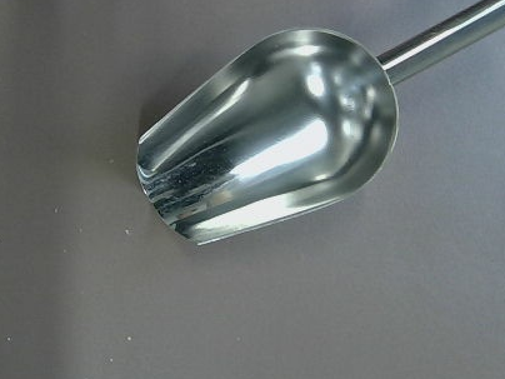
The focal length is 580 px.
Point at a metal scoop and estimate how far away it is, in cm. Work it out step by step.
Pixel: (291, 126)
Opposite edges: (302, 28), (388, 151)
Apparent span = sqrt((388 - 302)^2 + (151 - 28)^2) = 150 px
Actual span ≈ 8.2 cm
Depth = focal length * actual span / apparent span = 580 * 8.2 / 150 = 31.7 cm
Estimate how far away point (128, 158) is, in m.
0.346
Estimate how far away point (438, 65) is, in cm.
35.8
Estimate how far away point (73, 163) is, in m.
0.344
